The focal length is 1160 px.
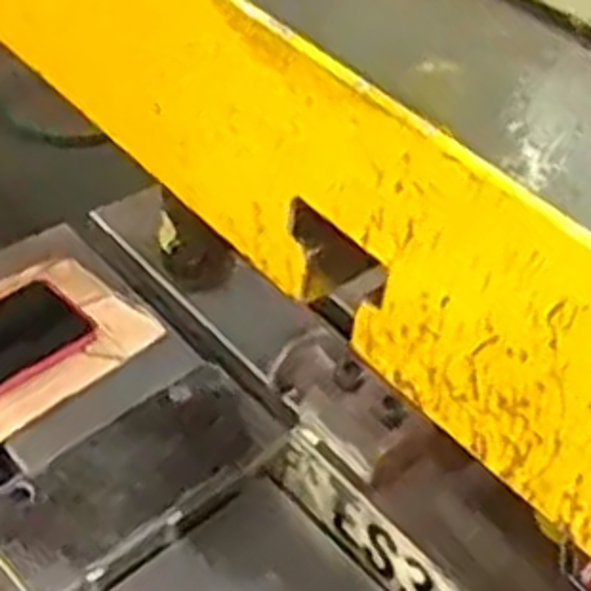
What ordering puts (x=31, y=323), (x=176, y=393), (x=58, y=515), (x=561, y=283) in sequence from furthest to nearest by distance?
(x=31, y=323) → (x=176, y=393) → (x=58, y=515) → (x=561, y=283)

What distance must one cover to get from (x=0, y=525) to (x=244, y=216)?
29.5 centimetres

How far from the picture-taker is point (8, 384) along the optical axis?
2.665 ft

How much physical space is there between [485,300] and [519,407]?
0.030 meters

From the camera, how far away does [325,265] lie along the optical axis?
1.177 ft

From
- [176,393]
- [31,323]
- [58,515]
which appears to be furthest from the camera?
[31,323]

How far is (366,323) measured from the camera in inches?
13.47

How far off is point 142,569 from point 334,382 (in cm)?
14.0

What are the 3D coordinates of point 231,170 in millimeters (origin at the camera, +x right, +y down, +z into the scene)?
(-20, -40, 369)

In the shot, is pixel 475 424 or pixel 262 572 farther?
pixel 262 572

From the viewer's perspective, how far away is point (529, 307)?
0.287 meters

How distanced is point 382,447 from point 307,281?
10.36 inches

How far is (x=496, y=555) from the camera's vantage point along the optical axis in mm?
612

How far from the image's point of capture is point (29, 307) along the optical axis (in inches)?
34.02

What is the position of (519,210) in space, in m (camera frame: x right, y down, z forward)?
(0.053, -0.020, 0.276)

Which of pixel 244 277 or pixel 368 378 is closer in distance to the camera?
pixel 368 378

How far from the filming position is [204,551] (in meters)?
0.620

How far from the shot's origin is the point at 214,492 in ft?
2.056

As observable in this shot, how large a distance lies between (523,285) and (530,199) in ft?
0.079

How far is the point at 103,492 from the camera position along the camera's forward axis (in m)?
0.617

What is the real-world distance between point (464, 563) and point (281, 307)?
32.4 centimetres

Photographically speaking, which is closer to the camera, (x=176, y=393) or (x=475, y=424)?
(x=475, y=424)

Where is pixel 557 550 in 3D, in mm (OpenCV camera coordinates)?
(135, 131, 614)
